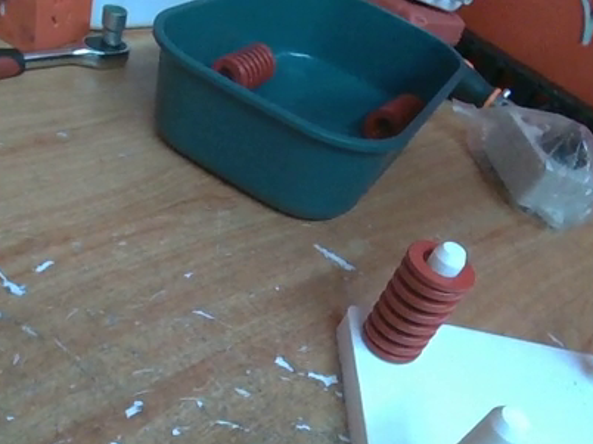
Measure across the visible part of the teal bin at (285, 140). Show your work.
Real size: about 16.1 cm
Edges: (163, 11), (400, 150)
Apparent size = sqrt((400 - 163)^2 + (150 - 11)^2) = 275 px
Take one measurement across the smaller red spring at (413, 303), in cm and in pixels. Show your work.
Real size: about 2.8 cm
Edges: (386, 286), (442, 322)
Apparent size = sqrt((442 - 386)^2 + (322 - 286)^2) = 67 px
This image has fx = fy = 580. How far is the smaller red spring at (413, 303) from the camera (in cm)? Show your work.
Depth = focal length * real size / apparent size = 580 * 2.8 / 67 = 24.2 cm
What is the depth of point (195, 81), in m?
0.311
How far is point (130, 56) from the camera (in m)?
0.427
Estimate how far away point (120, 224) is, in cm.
29.9
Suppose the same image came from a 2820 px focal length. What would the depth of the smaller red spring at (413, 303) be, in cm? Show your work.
Depth = focal length * real size / apparent size = 2820 * 2.8 / 67 = 117.9 cm
